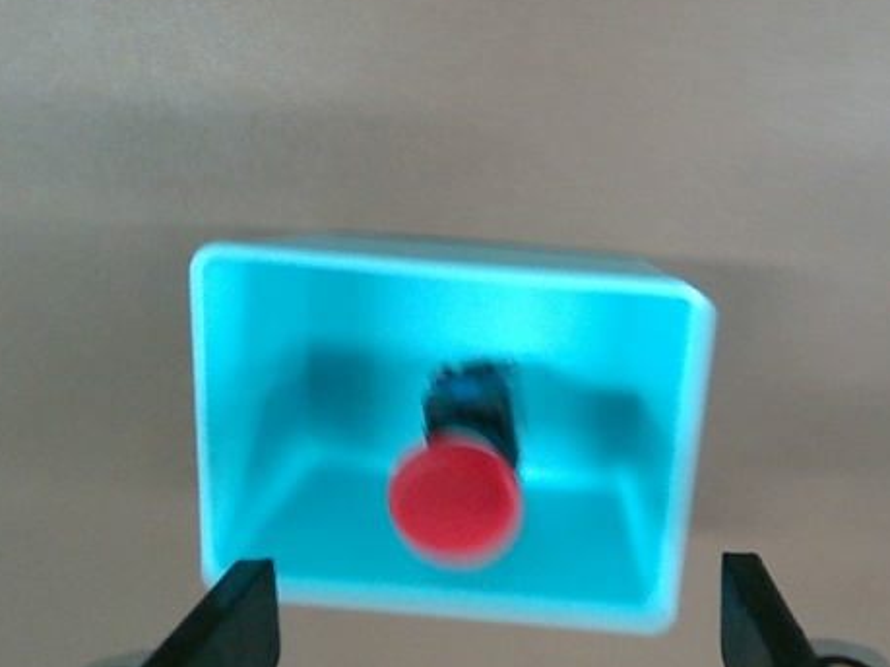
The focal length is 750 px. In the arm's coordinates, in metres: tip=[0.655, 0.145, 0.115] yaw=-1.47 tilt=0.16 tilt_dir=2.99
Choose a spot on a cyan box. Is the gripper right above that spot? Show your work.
Cyan box: pixel (332, 485)
Where the gripper would land: (537, 370)
Offset right in the picture ≈ -0.078 m
Offset up in the picture ≈ -0.038 m
Picture right, in the arm's axes = (cos(yaw), sin(yaw)) = (cos(-1.47), sin(-1.47)) = (0.101, -0.995)
Picture up, in the arm's axes = (-sin(yaw), cos(yaw)) = (0.995, 0.101)
Move = offset right × picture right + offset up × picture up = -0.078 × (0.101, -0.995) + (-0.038) × (0.995, 0.101) = (-0.046, 0.074) m
New position = tip + move = (0.655, 0.145) + (-0.046, 0.074) = (0.609, 0.219) m
Distance to move = √((-0.046)² + 0.074²) = 0.087 m
Lined up (within 0.02 m)? 0.087 ≥ 0.02, so no
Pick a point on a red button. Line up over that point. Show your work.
Red button: pixel (452, 503)
Where the gripper would land: (537, 370)
Offset right in the picture ≈ -0.020 m
Offset up in the picture ≈ -0.010 m
Picture right, in the arm's axes = (cos(yaw), sin(yaw)) = (cos(-1.47), sin(-1.47)) = (0.101, -0.995)
Picture up, in the arm's axes = (-sin(yaw), cos(yaw)) = (0.995, 0.101)
Move = offset right × picture right + offset up × picture up = -0.020 × (0.101, -0.995) + (-0.010) × (0.995, 0.101) = (-0.012, 0.019) m
New position = tip + move = (0.655, 0.145) + (-0.012, 0.019) = (0.643, 0.164) m
Distance to move = √((-0.012)² + 0.019²) = 0.022 m
Lined up before the move (within 0.02 m)? 0.022 ≥ 0.02, so no
